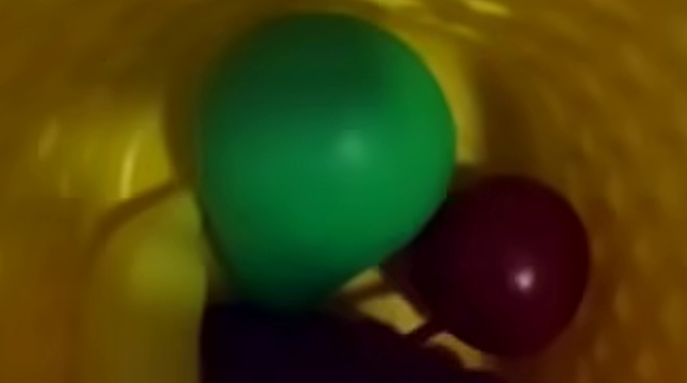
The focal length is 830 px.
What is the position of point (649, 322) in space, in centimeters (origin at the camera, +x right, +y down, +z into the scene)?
(7.9, 3.3, 20.0)

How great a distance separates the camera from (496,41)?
0.22m

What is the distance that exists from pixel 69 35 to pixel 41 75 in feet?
0.04

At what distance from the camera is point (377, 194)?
0.638 ft

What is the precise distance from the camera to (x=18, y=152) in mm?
193

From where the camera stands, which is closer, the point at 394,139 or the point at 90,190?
the point at 394,139

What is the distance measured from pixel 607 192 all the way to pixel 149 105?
127mm

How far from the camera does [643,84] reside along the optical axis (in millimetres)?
186

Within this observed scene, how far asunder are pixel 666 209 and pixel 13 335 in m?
0.16

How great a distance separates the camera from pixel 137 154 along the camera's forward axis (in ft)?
0.75

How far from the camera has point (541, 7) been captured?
0.20 meters

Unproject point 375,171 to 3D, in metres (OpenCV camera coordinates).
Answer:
(0.007, -0.005, 0.193)

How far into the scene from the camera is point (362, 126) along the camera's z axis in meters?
0.19

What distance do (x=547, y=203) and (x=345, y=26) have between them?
0.236 ft

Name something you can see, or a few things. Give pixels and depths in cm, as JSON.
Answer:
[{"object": "yellow woven basket", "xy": [637, 109], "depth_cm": 19.2}]

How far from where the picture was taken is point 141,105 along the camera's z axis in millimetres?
221
